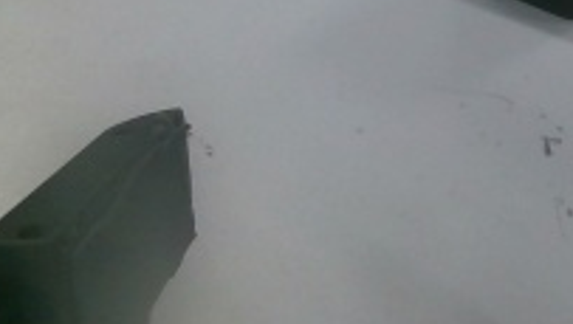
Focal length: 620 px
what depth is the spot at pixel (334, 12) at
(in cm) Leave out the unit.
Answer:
24
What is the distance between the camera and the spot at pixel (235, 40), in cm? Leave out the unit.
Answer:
24
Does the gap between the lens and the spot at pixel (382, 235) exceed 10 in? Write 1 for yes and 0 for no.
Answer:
0
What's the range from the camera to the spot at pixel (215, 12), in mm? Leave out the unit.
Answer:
257
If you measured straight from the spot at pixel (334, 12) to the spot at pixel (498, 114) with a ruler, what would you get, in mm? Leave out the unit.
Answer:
84
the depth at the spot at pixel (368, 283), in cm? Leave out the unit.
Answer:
16
